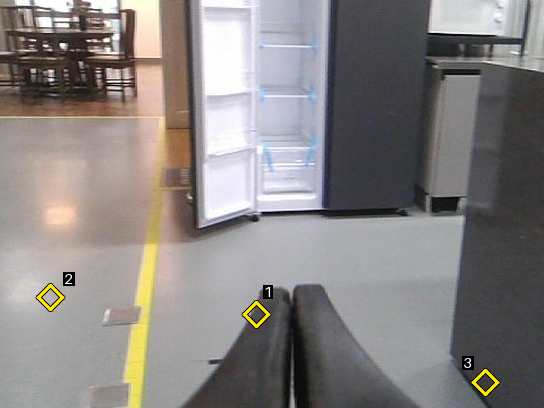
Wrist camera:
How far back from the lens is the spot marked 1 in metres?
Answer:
0.10
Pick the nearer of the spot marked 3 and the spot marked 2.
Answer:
spot marked 3
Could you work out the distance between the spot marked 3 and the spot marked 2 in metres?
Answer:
1.48
